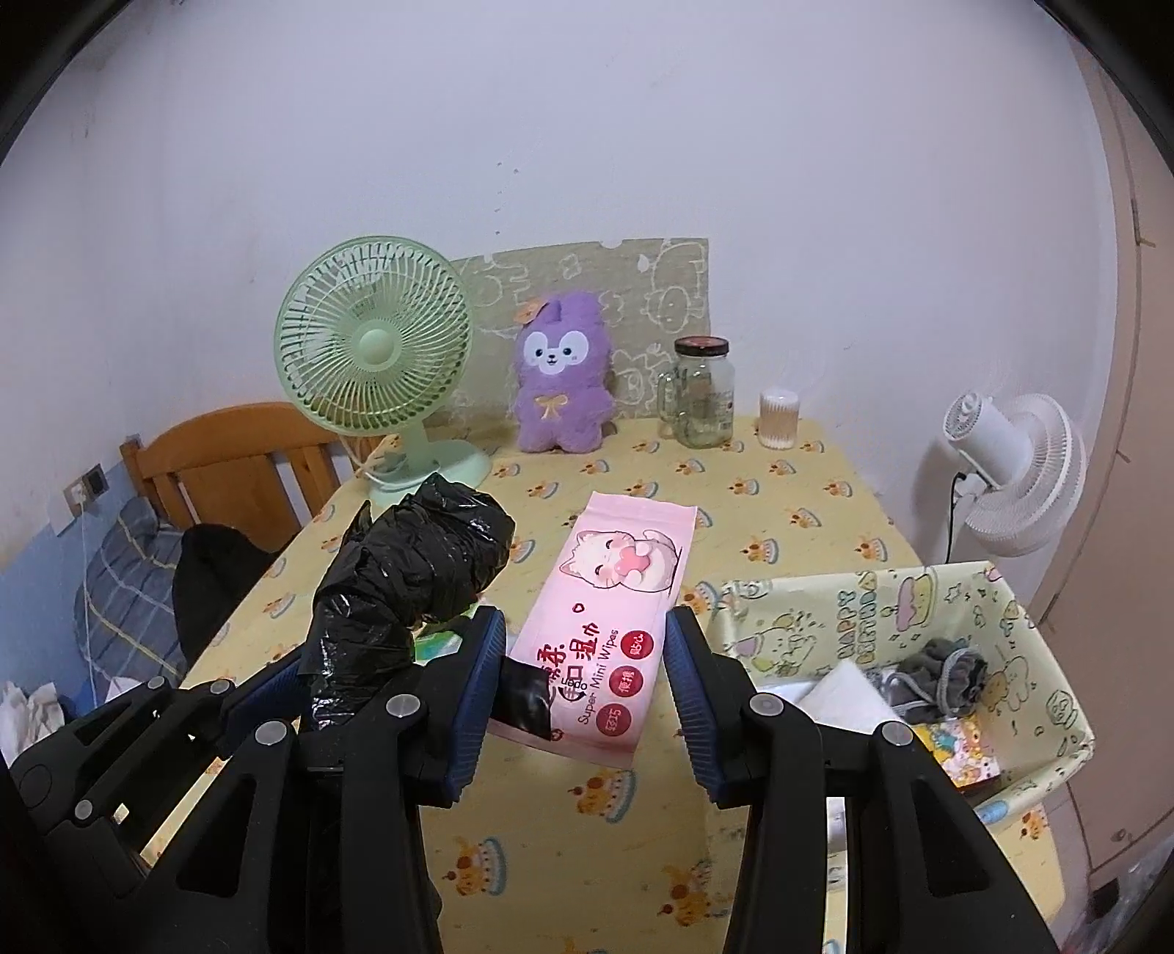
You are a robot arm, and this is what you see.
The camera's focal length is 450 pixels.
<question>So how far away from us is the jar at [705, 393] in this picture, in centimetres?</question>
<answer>56cm</answer>
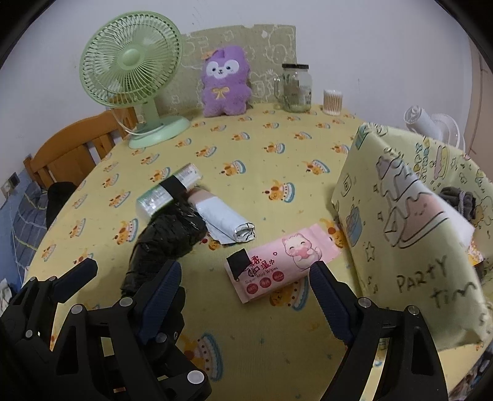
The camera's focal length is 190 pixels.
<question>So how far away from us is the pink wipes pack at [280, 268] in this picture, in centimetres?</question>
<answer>14cm</answer>
